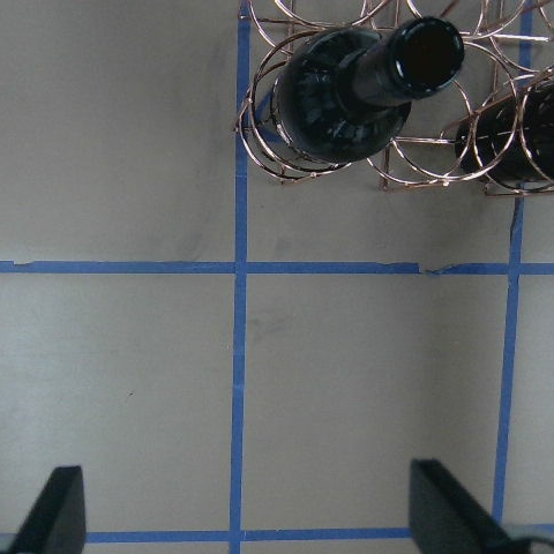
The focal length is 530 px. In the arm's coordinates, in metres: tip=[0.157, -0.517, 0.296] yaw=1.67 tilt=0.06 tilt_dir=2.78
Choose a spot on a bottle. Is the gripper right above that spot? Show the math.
Bottle: at (345, 89)
Spot straight below the gripper: (209, 332)
Error right in the picture ≈ 0.058 m
Error up in the picture ≈ 0.141 m
Picture right, in the arm's axes = (cos(yaw), sin(yaw)) = (cos(1.67), sin(1.67)) = (-0.099, 0.995)
Picture up, in the arm's axes = (-sin(yaw), cos(yaw)) = (-0.995, -0.099)
Move = error right · picture right + error up · picture up = 0.058 · (-0.099, 0.995) + 0.141 · (-0.995, -0.099) = (-0.146, 0.044) m
Goal = tip + move = (0.157, -0.517) + (-0.146, 0.044) = (0.011, -0.473) m
Length of the move = √((-0.146)² + 0.044²) = 0.152 m
Lined up (within 0.02 m)? 0.152 ≥ 0.02, so no
